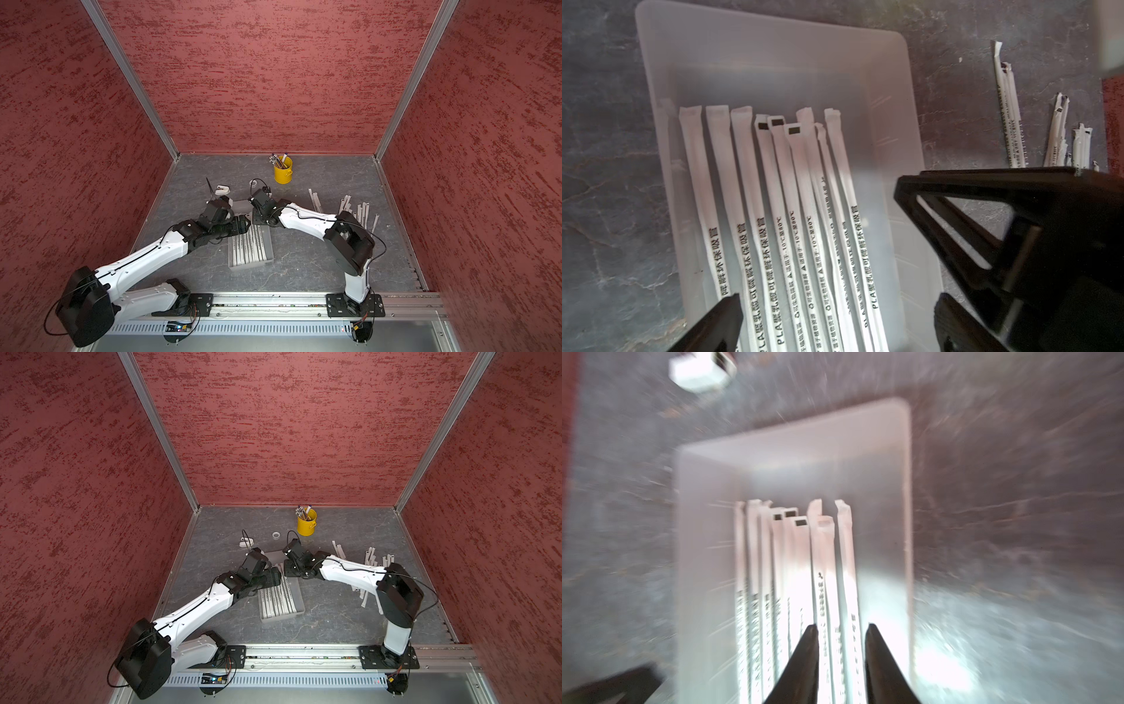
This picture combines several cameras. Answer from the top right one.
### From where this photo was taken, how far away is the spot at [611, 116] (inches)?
about 5.6 inches

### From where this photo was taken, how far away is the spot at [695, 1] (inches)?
about 6.7 inches

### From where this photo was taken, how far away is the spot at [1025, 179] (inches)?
about 3.9 inches

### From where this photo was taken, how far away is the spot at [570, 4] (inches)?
about 5.4 inches

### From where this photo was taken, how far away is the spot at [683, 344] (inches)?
about 2.6 inches

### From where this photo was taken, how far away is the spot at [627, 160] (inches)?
about 5.7 inches

